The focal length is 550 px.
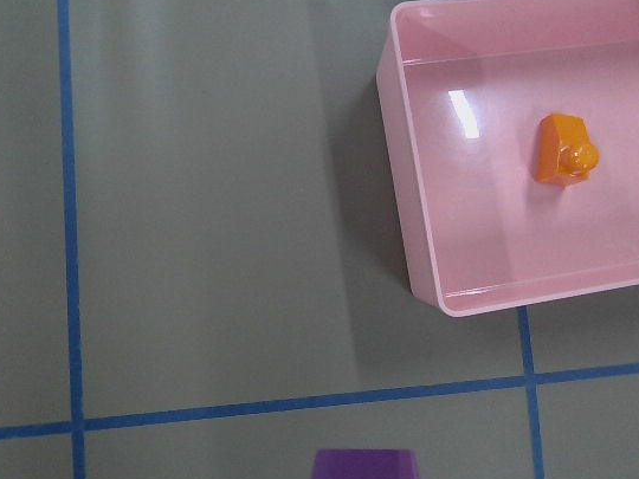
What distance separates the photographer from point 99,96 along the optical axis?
0.492m

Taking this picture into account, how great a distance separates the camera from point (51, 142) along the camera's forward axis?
0.484 meters

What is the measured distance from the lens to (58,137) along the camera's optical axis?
0.485 meters

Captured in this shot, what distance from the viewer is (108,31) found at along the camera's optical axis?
1.639 ft

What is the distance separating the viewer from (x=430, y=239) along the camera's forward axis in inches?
16.02

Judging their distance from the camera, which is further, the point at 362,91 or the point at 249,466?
the point at 362,91

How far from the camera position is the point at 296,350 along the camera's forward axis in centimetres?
48.9

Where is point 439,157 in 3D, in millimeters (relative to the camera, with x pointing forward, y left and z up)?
(518, -113, 77)

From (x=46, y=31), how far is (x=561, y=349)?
0.552 m

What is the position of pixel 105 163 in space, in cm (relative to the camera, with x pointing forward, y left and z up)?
(48.7, 18.8, 6.7)

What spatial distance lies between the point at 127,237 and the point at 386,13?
1.046 feet

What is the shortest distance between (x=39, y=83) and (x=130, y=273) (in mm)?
187

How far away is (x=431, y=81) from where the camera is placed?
0.524m

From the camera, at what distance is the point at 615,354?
51.9cm

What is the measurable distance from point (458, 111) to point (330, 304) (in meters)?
0.220

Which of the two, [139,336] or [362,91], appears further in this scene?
[362,91]

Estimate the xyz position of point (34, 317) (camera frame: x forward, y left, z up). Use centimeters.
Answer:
(46.9, 24.1, -6.6)

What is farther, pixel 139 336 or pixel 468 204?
pixel 468 204

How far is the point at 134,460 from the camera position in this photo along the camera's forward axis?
0.466 meters

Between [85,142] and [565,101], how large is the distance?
1.481 ft

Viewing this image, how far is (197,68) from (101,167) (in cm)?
12.4
